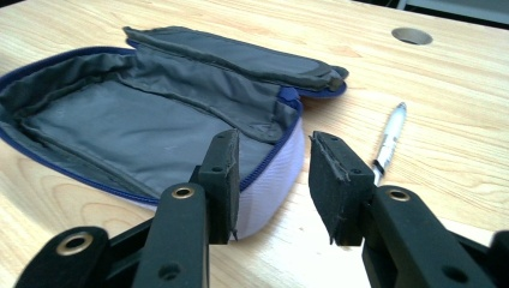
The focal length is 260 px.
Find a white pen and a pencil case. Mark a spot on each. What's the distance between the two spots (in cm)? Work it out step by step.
White pen: pixel (396, 120), depth: about 21.6 cm
Pencil case: pixel (115, 112), depth: about 21.9 cm
Gap in the image plane: about 23.5 cm
Depth gap = 21.9 - 21.6 = 0.3 cm
Distance = sqrt(gap in the image plane^2 + depth gap^2) = sqrt(23.5^2 + 0.3^2) = 23.5 cm
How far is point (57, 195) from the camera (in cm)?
17.4
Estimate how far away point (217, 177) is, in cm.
7.4
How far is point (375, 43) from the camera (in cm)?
32.3
